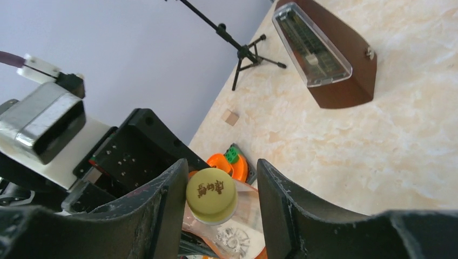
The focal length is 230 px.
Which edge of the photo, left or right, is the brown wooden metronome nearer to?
right
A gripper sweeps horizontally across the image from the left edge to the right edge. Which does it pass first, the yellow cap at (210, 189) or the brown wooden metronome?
the yellow cap
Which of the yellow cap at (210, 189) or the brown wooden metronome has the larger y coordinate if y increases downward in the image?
the yellow cap
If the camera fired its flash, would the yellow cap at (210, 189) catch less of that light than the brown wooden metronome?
no
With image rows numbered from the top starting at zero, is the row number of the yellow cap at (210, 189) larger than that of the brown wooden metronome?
yes
